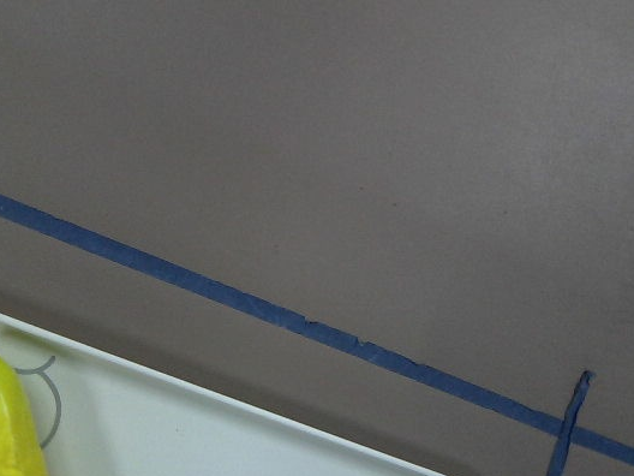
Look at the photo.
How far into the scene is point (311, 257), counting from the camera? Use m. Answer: 0.298 m
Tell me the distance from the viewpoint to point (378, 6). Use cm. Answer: 32.4 cm
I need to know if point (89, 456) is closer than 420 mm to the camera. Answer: yes
